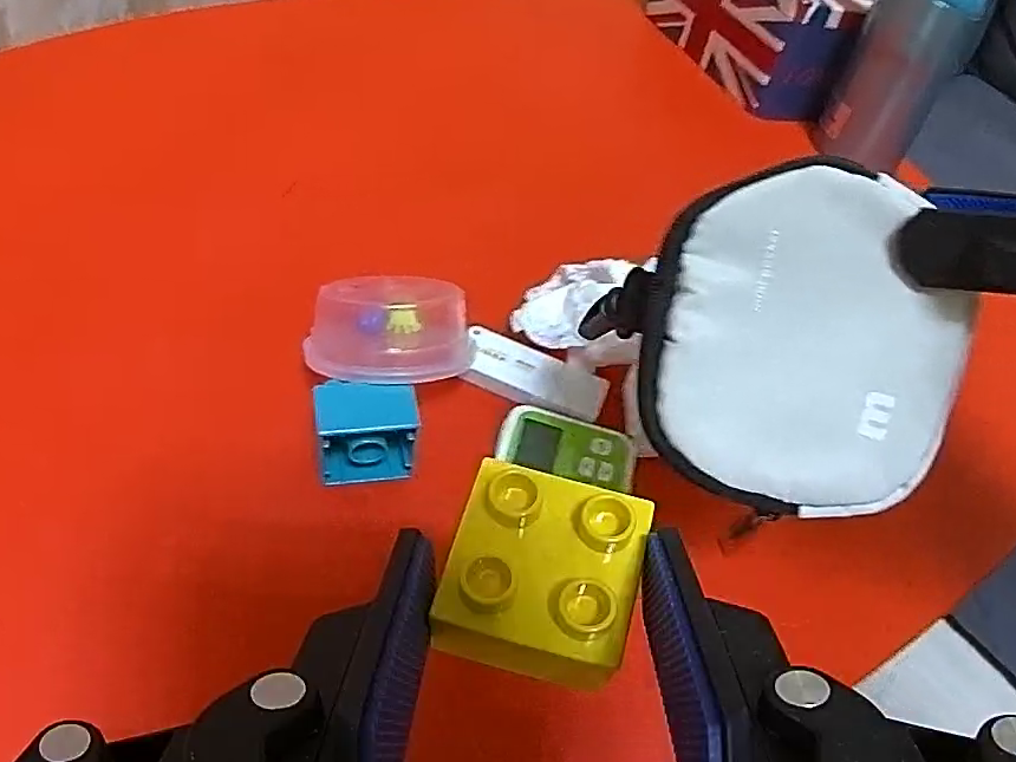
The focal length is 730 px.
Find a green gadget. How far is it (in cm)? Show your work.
Location: (567, 450)
Edge pixels: (499, 429), (632, 465)
Size in pixels = √((632 - 499)² + (465 - 429)²) = 138 px
True size ≈ 4.9 cm
Depth = focal length · true size / size in pixels = 730 · 4.9 / 138 = 25.9 cm
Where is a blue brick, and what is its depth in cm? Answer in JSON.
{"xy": [366, 447], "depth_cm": 23.2}
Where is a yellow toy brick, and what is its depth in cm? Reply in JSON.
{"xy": [544, 588], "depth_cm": 11.3}
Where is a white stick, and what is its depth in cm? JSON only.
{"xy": [532, 379], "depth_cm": 26.8}
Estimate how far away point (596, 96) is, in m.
0.438
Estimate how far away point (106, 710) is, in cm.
16.7
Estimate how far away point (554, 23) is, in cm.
50.0
